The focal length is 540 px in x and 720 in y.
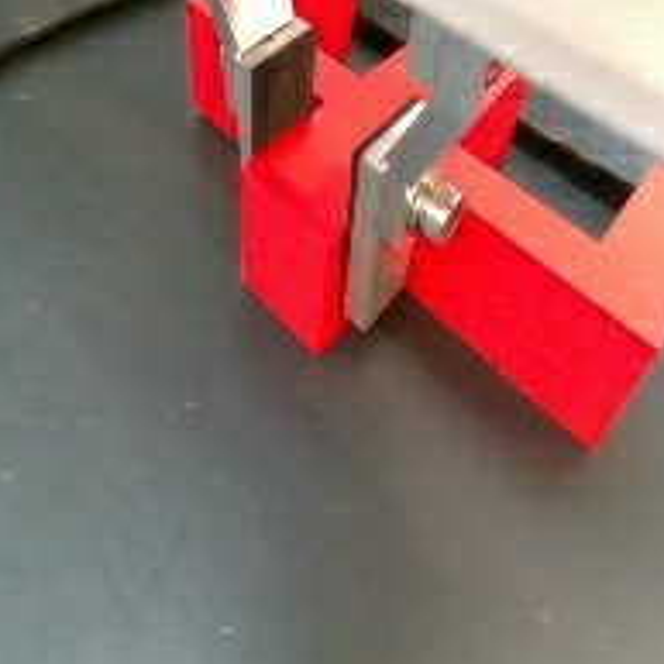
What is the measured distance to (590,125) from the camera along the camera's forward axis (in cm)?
19.3

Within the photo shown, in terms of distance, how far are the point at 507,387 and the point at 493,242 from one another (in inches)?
1.14

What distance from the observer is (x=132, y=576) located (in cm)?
10.9

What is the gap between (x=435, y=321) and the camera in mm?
157

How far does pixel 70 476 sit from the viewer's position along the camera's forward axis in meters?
0.119

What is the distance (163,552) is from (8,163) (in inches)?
4.86

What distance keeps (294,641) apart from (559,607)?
0.057 metres

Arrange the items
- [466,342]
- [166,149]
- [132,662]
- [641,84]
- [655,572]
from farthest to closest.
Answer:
[166,149], [466,342], [655,572], [132,662], [641,84]

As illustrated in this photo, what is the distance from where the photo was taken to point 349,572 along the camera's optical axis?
0.116 m

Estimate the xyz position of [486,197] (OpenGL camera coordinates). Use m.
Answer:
(0.041, 0.027, -0.148)

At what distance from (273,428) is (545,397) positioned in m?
0.072

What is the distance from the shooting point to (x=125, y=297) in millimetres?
149

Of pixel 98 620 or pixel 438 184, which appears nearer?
pixel 98 620

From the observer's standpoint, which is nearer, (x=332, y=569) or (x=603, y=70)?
(x=603, y=70)

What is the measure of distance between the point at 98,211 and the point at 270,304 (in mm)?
63

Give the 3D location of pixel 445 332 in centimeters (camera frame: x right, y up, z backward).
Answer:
(3.2, 0.0, -15.6)

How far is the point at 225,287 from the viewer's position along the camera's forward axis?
0.507ft

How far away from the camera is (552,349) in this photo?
146 millimetres

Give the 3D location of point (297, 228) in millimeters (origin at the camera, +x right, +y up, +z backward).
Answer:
(-9, 20, -137)

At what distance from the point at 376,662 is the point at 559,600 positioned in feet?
0.136

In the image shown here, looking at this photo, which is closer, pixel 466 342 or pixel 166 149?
pixel 466 342

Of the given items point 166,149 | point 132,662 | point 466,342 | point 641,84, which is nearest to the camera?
point 641,84

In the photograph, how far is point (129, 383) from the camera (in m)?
0.134
